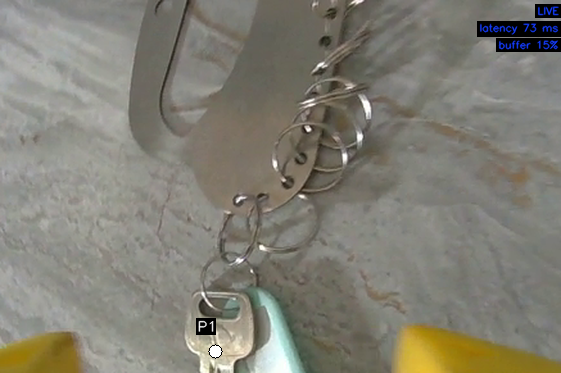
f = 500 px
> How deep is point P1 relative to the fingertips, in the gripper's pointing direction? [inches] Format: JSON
{"result_in": 1.7}
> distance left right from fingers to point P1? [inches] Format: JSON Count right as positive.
{"right_in": -0.3}
